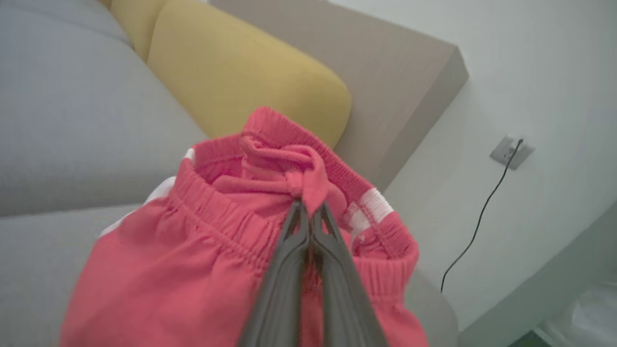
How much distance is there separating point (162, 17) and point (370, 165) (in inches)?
50.26

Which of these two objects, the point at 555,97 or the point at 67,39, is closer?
the point at 555,97

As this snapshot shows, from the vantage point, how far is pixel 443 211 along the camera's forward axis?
35.00 inches

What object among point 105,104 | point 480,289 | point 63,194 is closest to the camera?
point 63,194

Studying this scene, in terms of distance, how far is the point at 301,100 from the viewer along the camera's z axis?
624mm

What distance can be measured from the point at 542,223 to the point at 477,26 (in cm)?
70.2

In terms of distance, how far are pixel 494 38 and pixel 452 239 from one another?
28.30 inches

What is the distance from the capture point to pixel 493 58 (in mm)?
774

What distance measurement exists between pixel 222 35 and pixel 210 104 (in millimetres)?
262

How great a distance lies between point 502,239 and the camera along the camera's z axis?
2.546 feet

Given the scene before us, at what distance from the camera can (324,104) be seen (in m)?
0.676

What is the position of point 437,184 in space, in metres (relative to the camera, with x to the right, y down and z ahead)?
(0.498, 0.003, 0.900)

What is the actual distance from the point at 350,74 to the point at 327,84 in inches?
7.32

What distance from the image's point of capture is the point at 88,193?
1.323ft

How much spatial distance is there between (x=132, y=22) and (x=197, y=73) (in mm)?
1069

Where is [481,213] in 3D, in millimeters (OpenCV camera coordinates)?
(606, 104, 809)

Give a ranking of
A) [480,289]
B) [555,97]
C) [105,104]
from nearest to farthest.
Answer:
[105,104]
[555,97]
[480,289]

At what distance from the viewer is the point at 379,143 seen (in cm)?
76.2

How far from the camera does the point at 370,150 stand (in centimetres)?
78.1

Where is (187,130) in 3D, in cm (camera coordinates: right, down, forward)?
(-38.0, -16.7, 73.5)

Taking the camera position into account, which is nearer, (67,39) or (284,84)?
(284,84)

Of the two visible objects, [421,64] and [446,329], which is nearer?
[446,329]

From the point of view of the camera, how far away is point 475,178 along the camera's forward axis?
32.33 inches
